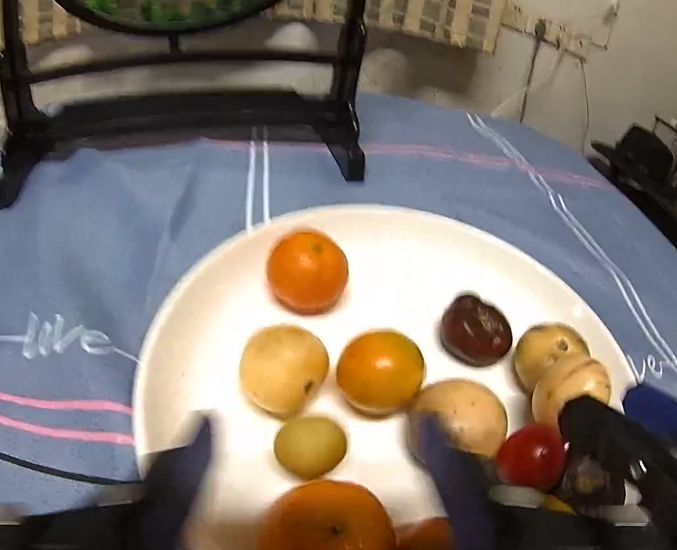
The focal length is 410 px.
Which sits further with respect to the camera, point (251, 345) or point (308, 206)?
point (308, 206)

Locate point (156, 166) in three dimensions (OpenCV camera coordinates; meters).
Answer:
(-0.164, -0.102, 0.333)

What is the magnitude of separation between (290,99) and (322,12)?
1.921 feet

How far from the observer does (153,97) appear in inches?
13.33

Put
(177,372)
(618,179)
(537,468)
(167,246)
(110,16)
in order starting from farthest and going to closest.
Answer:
(618,179)
(110,16)
(167,246)
(177,372)
(537,468)

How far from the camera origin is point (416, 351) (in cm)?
17.2

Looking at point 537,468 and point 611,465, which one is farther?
point 537,468

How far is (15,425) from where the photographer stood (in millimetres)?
137

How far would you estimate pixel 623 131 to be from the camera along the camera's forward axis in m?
1.10

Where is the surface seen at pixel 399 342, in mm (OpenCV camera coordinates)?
(26, 28, 169)

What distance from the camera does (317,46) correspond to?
89.7 centimetres

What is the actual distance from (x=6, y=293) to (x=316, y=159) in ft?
1.00

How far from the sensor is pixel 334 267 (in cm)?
20.8

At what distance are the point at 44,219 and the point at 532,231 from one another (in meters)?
0.41

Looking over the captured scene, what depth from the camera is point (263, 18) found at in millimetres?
829

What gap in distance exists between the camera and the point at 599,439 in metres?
0.10

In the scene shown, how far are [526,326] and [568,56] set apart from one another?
1.16 m

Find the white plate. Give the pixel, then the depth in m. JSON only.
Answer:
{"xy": [408, 238], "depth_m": 0.257}

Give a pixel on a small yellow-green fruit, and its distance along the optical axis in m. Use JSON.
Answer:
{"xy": [311, 446], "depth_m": 0.137}
